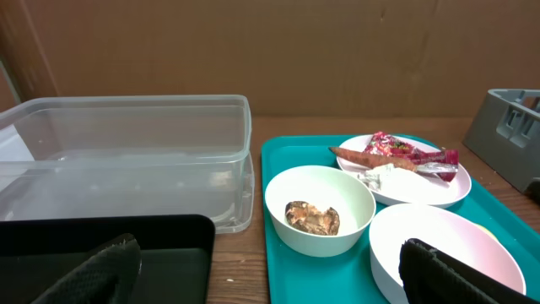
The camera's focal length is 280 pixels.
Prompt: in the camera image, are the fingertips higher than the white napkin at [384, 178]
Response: No.

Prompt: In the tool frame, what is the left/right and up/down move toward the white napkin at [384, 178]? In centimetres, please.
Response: Right: 16.1 centimetres, then down: 13.1 centimetres.

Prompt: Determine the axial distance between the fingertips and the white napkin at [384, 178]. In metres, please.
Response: Approx. 0.262 metres.

